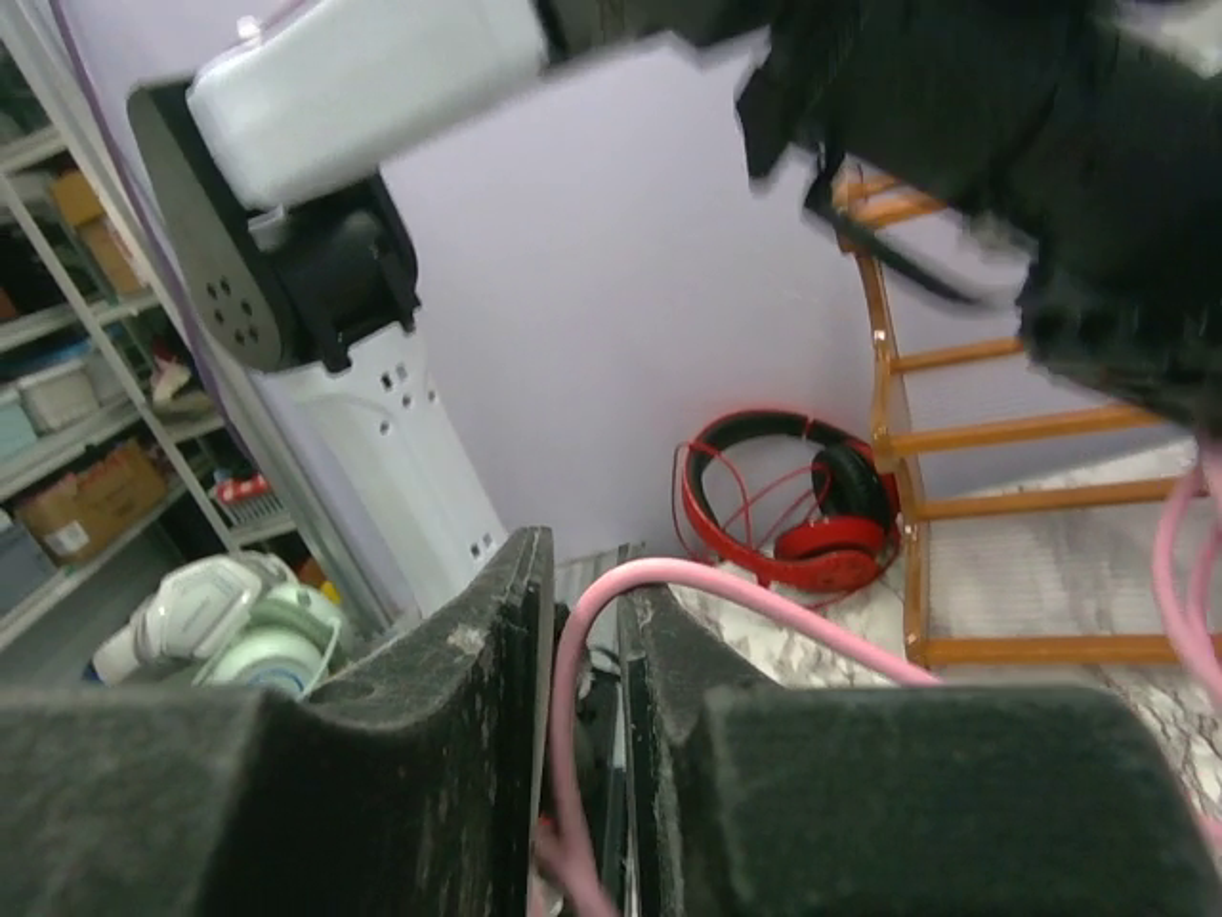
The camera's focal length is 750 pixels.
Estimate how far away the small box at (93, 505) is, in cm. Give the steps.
Real size ≈ 37.8 cm
Opposite edges: (41, 541), (152, 466)
Size in pixels = √((152 − 41)² + (541 − 466)²) = 134 px
Depth = focal length × real size / size in pixels = 750 × 37.8 / 134 = 211.6 cm
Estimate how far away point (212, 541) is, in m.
2.510
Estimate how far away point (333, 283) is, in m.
0.346
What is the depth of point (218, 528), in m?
2.320
